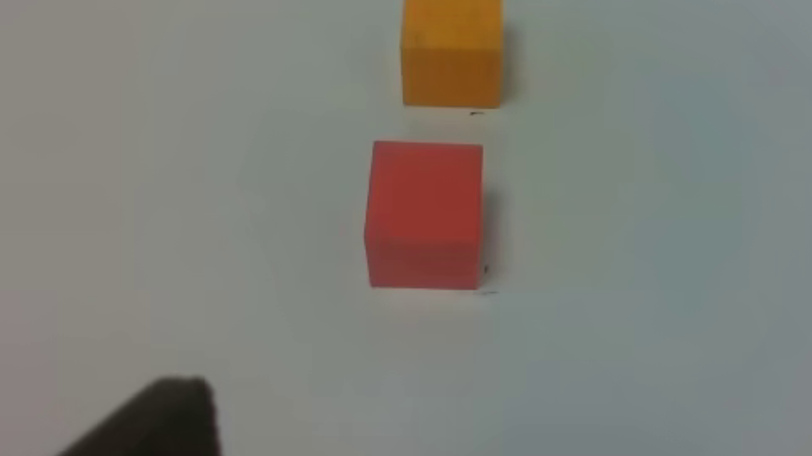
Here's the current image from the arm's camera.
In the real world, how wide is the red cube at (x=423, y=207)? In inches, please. I'd say 1.6 inches.
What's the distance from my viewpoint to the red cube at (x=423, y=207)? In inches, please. Depth: 14.3 inches.
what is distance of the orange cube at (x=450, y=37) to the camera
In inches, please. Maybe 16.2 inches.
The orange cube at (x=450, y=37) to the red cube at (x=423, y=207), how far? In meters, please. Looks like 0.082 meters.
